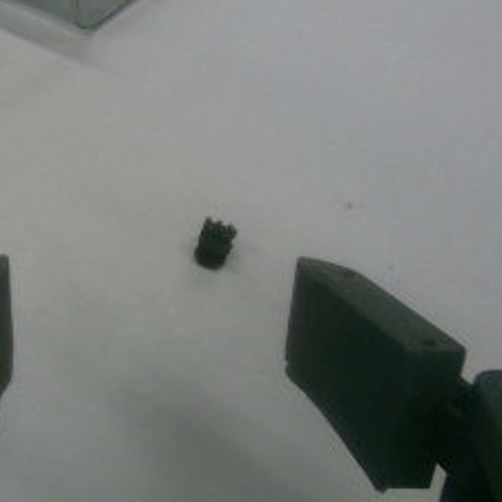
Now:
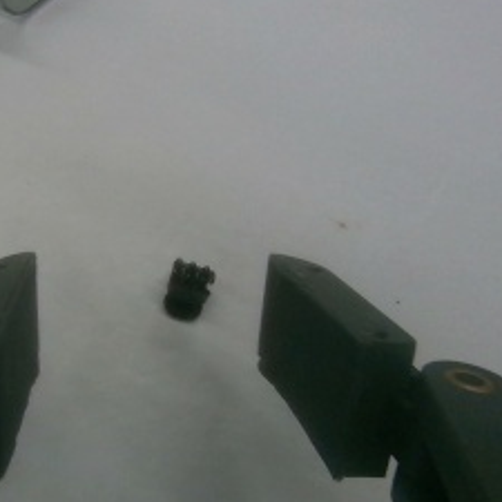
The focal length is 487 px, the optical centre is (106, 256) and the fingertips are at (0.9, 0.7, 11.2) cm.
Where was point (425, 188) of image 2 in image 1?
[427, 179]
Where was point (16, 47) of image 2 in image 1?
[85, 57]
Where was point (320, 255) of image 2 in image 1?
[327, 231]
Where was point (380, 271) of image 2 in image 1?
[379, 243]
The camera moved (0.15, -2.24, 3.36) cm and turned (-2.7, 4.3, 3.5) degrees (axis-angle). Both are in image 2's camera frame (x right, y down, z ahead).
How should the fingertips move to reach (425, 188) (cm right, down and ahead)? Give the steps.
In image 1: (427, 179)
Lens distortion: small
Corrected for the turn = (427, 179) rotated by (2.7, -4.3, -3.5) degrees = (374, 142)
Shift in x = 374 − 425 = -51 px
Pixels from centre = 374 − 106 = 268 px
Depth = (focal length × move right − pixels from centre × move ahead) / shift = (487 × 0.15 − 268 × 3.36) / (-51) = (73.05 − 900.48) / (-51) = -827.43 / (-51) = 16.2 cm
Right of the camera = (x − centre x) × depth / focal length = (425 − 106) × 16.2 / 487 = 10.6 cm
Down from the camera = (y − centre y) × depth / focal length = (188 − 256) × 16.2 / 487 = -2.3 cm
From the fingertips = (right, down, depth) − fingertips = (10.6, -2.3, 16.2) − (0.9, 0.7, 11.2) = (9.7, -3.0, 5.0) cm
Between the fingers? no
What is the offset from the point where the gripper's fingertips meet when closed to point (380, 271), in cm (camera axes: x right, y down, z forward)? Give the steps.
In image 1: (379, 243)
Lens distortion: small
Corrected for the turn = (379, 243) rotated by (2.7, -4.3, -3.5) degrees = (332, 206)
Shift in y = 206 − 271 = -65 px
Pixels from centre = 206 − 256 = -50 px
Depth = (focal length × move down − pixels from centre × move ahead) / shift = (487 × (-2.24) − (-50) × 3.36) / (-65) = (-1090.88 − (-168)) / (-65) = -922.88 / (-65) = 14.2 cm
Right of the camera = (x − centre x) × depth / focal length = (380 − 106) × 14.2 / 487 = 8.0 cm
Down from the camera = (y − centre y) × depth / focal length = (271 − 256) × 14.2 / 487 = 0.4 cm
From the fingertips = (right, down, depth) − fingertips = (8.0, 0.4, 14.2) − (0.9, 0.7, 11.2) = (7.1, -0.3, 3.0) cm
Between the fingers? no
